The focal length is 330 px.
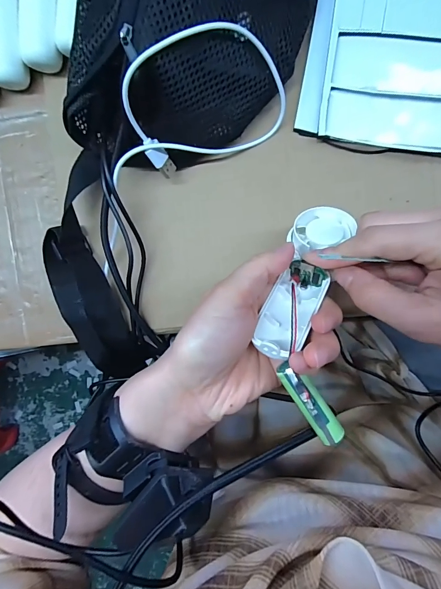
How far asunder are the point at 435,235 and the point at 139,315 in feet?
0.711

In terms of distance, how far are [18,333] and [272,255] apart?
0.788 ft

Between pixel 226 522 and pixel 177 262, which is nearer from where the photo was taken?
pixel 226 522

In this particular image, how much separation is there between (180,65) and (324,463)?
0.334 m

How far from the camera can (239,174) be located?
27.3cm

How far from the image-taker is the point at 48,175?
0.284m

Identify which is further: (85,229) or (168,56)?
(85,229)

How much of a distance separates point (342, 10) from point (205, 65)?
0.116 metres

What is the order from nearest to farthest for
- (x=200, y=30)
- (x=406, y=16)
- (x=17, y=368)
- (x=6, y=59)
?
1. (x=200, y=30)
2. (x=406, y=16)
3. (x=6, y=59)
4. (x=17, y=368)

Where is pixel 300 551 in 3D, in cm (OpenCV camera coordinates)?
(3.8, 12.2, 16.4)

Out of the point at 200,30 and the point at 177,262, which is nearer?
the point at 200,30

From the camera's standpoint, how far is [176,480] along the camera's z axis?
0.182 m

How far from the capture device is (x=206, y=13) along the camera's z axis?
0.648 feet

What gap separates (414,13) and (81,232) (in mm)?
298

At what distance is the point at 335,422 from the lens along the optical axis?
188 mm

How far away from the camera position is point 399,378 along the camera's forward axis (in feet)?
1.272

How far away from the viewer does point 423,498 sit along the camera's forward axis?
0.225 metres

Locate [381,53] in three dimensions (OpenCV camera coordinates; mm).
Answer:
(119, -179, 237)

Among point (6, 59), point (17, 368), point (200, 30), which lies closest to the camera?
point (200, 30)

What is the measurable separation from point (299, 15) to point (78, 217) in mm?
230

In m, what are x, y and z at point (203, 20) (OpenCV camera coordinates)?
(-0.011, -0.169, 0.198)

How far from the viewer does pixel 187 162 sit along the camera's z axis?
10.35 inches

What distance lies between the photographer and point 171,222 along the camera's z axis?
10.99 inches
